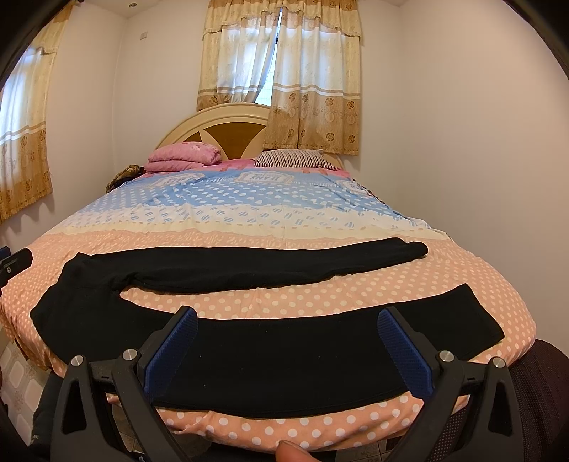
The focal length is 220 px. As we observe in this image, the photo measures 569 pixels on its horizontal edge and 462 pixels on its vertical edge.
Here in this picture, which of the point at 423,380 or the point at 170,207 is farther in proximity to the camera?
the point at 170,207

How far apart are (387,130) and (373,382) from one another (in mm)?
2103

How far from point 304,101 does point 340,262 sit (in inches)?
66.71

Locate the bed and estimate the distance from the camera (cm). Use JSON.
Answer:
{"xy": [320, 301], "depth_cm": 28.7}

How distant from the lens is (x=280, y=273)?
1.082 ft

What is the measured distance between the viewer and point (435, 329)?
21.4 cm

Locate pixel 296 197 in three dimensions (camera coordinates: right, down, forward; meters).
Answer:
(0.033, -0.179, 0.802)

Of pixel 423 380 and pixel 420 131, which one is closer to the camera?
pixel 423 380

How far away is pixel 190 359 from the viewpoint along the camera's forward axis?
0.205 metres

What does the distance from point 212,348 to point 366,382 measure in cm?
17.3

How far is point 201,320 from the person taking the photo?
0.256 metres

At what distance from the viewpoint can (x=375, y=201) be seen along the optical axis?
877mm

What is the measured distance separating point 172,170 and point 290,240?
1.340 meters

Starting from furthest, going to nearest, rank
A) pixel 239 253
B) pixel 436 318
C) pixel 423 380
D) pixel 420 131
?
pixel 420 131, pixel 239 253, pixel 436 318, pixel 423 380

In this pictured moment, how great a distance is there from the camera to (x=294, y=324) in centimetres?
25.0

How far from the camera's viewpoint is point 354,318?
247 mm

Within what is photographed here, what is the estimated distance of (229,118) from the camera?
1.598 m

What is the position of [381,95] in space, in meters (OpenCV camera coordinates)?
(0.869, -1.380, 1.521)
